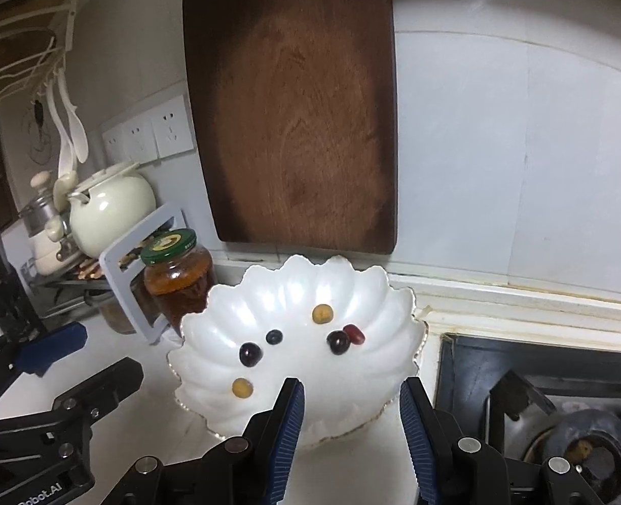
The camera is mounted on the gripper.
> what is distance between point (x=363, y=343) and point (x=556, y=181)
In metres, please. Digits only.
0.307
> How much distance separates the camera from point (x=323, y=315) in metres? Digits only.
0.398
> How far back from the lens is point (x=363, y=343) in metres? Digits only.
0.363
